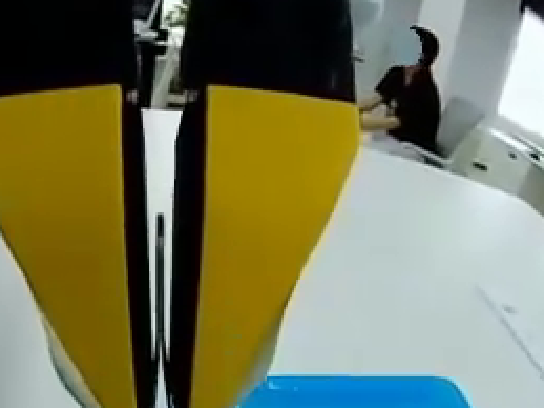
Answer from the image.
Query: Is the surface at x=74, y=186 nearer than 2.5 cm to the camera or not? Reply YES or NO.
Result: NO.
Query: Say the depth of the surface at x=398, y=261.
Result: Roughly 42.5 cm.
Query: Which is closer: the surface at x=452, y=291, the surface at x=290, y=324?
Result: The surface at x=290, y=324.
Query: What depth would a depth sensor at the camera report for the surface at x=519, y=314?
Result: Roughly 41.9 cm.
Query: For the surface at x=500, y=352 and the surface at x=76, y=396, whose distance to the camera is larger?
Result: The surface at x=500, y=352.
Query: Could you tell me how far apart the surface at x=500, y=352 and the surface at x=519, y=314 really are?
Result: Roughly 10.4 cm.
